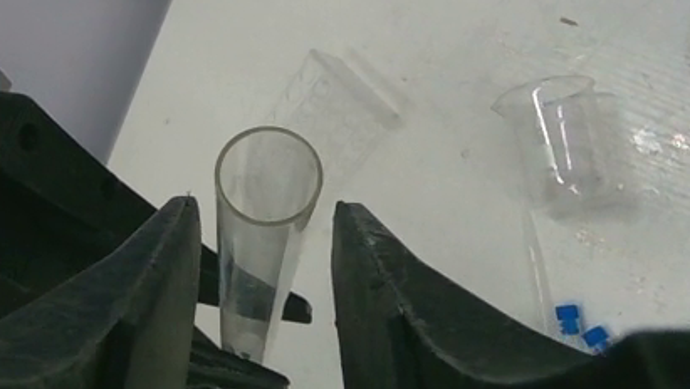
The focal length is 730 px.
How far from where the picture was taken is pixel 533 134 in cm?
48.6

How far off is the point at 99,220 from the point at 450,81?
0.36 meters

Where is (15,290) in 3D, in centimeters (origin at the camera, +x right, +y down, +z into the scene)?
(-8.7, 2.6, 18.9)

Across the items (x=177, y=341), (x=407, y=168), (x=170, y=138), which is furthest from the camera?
(x=170, y=138)

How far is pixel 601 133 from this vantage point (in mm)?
461

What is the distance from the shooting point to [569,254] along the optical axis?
0.47 m

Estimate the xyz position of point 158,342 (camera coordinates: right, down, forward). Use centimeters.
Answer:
(-2.3, 1.8, 9.0)

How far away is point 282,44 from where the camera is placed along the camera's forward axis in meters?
0.62

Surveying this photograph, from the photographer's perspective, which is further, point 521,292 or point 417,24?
point 417,24

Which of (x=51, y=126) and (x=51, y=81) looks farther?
(x=51, y=81)

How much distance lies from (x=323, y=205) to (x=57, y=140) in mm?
382

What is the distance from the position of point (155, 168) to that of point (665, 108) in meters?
0.45

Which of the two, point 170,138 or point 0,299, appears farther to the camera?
point 170,138

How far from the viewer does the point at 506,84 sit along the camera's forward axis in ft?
1.64

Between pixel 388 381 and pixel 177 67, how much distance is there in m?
0.66

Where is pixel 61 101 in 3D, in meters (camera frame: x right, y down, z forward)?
(-0.291, -0.095, 0.719)

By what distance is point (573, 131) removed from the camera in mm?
470

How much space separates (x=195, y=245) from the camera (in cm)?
12.2

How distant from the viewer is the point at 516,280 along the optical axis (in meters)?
0.48

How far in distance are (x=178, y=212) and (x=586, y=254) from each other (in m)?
0.38

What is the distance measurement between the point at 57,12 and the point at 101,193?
21.03 inches

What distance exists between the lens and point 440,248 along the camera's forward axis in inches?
20.38

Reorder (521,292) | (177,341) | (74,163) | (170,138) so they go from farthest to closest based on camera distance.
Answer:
(170,138)
(521,292)
(74,163)
(177,341)
